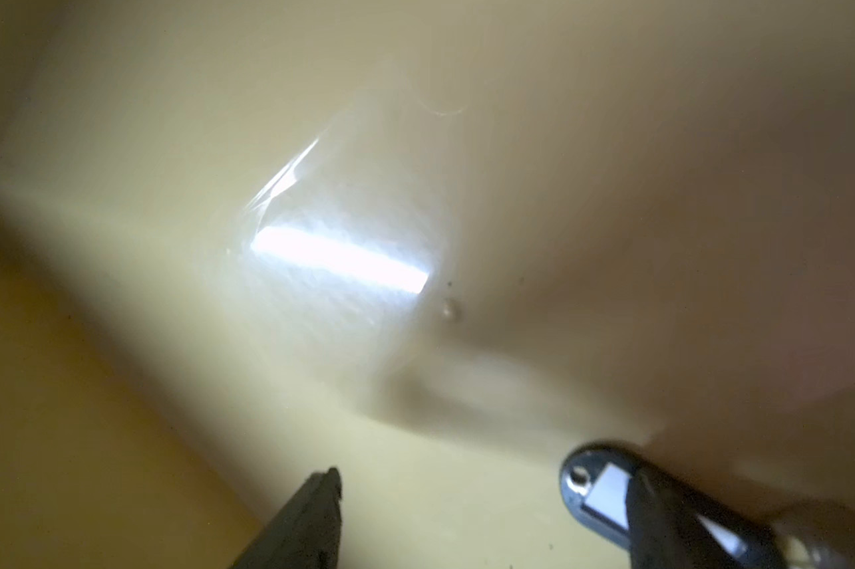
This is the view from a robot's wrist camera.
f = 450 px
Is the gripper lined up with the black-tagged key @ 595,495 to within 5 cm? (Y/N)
Y

